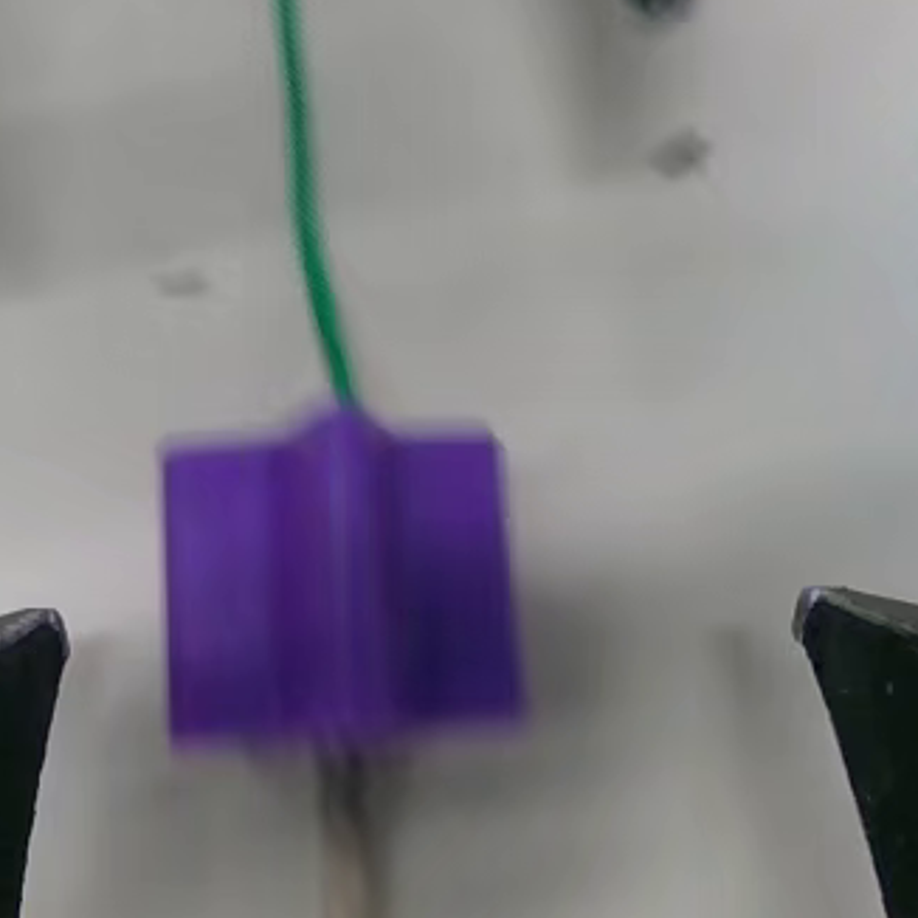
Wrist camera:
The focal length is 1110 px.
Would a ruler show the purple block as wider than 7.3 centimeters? No.
